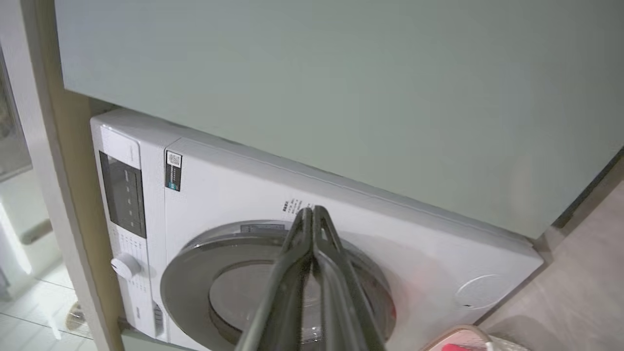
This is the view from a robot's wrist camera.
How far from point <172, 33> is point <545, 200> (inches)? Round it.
23 inches
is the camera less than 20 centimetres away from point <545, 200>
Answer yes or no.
no
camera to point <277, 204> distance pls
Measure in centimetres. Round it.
39 centimetres
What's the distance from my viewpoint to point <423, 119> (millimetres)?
317 millimetres
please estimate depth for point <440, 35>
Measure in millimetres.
268 millimetres
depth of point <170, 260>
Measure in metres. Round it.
0.46 metres
